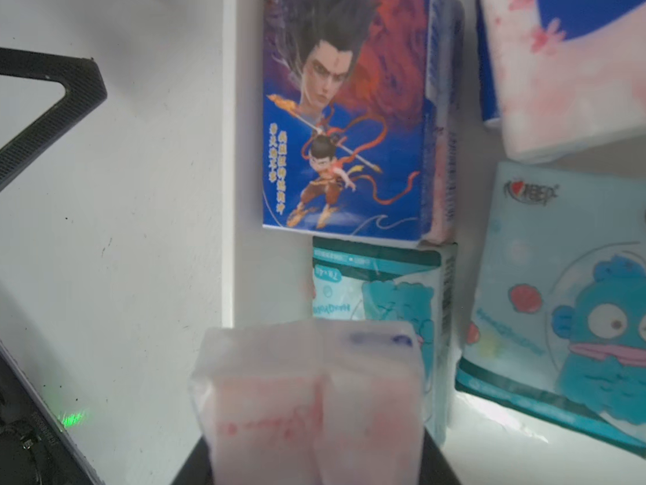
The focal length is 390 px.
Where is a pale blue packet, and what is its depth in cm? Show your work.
Pixel: (594, 245)
Edges: (543, 419), (611, 176)
Size in the image = √((611 − 543)² + (419 − 176)²) = 252 px
Real size ≈ 7.3 cm
Distance = focal length × real size ÷ size in the image = 390 × 7.3 ÷ 252 = 11.3 cm
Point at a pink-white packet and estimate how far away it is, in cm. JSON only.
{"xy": [305, 392], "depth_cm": 6.7}
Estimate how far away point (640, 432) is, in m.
0.109
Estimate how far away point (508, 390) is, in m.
0.128
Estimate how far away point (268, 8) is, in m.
0.126
